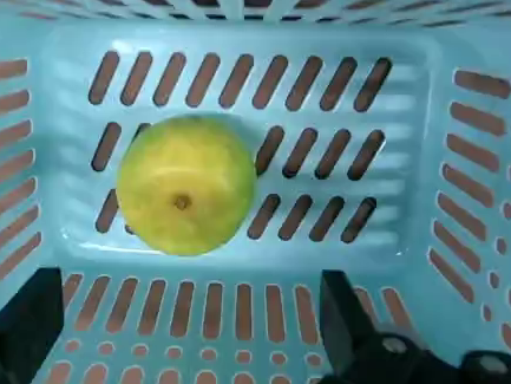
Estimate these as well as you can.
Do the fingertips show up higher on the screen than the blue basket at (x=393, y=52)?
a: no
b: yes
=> a
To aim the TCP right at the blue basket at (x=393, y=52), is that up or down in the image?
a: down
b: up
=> b
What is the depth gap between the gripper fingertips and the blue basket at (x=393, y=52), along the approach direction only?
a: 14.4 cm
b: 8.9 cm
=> a
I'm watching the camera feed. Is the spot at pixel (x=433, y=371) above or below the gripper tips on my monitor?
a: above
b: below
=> b
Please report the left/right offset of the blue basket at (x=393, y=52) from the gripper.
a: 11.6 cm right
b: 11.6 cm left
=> a
